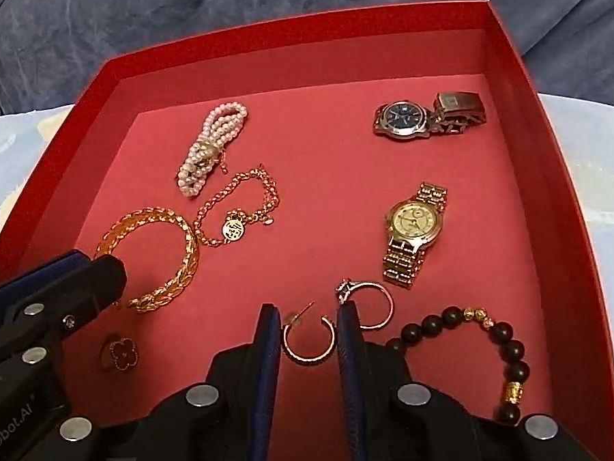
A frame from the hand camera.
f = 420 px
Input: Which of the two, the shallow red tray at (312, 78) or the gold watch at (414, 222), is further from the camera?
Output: The shallow red tray.
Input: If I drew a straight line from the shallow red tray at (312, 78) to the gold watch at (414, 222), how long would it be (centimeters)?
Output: 12.3 centimeters.
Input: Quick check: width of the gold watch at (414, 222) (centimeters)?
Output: 2.1 centimeters.
